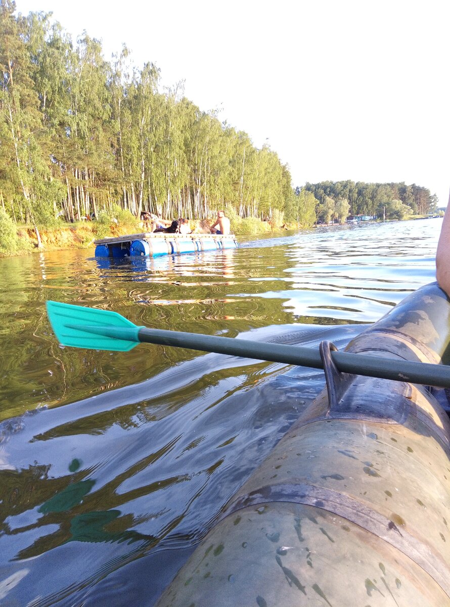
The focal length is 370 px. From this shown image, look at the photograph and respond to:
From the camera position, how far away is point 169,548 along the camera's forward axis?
106 centimetres

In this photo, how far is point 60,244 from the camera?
20.3 m

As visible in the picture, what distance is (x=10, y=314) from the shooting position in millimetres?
4082

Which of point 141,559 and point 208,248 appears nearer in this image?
point 141,559

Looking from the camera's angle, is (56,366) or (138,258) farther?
(138,258)

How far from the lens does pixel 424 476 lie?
2.53ft

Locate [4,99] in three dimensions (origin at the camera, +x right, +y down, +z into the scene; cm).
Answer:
(-1198, -1107, 2012)

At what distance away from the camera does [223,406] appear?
192 centimetres

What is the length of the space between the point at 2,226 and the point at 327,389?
1741cm

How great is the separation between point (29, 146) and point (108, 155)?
23.2 feet

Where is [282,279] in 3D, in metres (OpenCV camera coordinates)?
(0.91, -0.37, 5.86)

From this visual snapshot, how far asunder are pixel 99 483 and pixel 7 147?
22397 millimetres

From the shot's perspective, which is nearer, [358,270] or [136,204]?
[358,270]

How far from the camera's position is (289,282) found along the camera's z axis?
5621 mm

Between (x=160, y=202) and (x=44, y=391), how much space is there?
102 feet

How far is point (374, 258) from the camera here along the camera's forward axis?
833 cm

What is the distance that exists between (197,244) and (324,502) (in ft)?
41.6

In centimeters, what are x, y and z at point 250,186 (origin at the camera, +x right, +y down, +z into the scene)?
(301, -1400, 4444)

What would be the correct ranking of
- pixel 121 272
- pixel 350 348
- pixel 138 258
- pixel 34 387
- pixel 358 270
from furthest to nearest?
pixel 138 258, pixel 121 272, pixel 358 270, pixel 34 387, pixel 350 348

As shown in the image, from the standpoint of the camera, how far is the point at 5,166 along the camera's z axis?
1931 centimetres

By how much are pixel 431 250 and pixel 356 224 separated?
51.4m

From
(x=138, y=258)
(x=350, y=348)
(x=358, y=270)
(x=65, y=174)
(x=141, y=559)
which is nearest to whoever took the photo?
(x=141, y=559)

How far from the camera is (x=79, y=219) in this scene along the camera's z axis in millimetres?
24656
